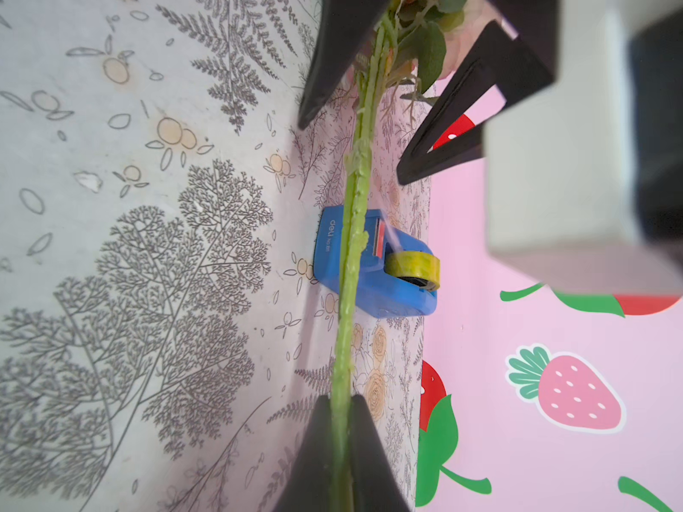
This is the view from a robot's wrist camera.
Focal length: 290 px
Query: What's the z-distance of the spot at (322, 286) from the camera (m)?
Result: 0.200 m.
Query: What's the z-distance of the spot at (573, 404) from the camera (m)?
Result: 0.295 m.
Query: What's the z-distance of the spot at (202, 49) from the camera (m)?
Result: 0.137 m.
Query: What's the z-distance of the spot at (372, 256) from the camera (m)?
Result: 0.178 m.
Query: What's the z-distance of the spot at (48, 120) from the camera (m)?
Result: 0.091 m.
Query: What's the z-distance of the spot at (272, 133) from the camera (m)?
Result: 0.172 m.
